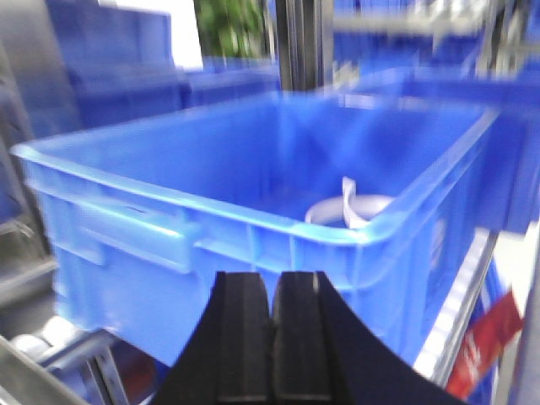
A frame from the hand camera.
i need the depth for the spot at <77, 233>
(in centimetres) Approximately 33.3 cm.
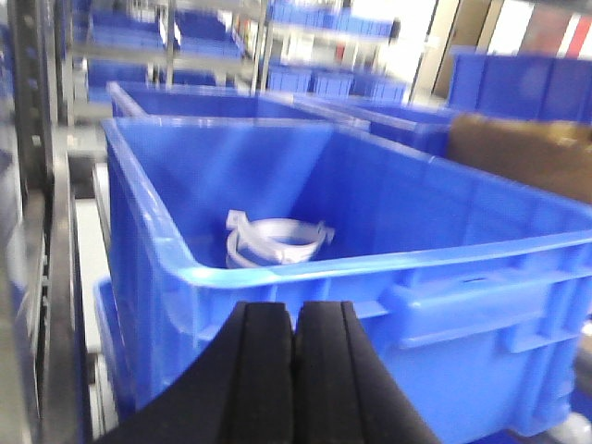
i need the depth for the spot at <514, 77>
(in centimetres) Approximately 109.4 cm.
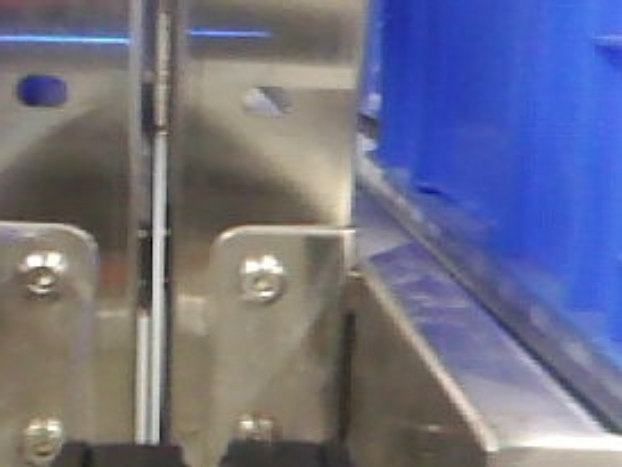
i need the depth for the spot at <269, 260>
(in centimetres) Approximately 30.6 cm.
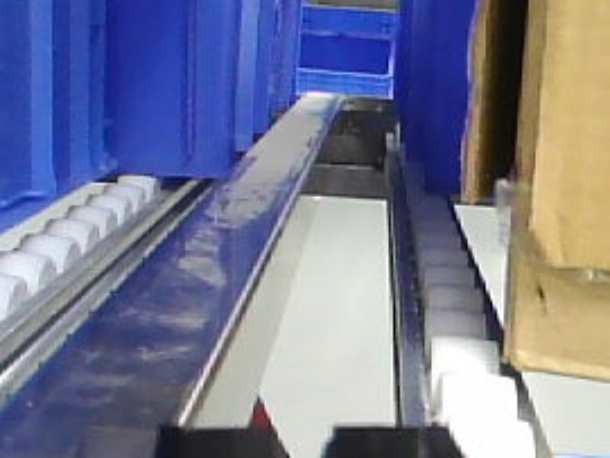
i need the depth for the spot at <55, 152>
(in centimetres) Approximately 56.5 cm.
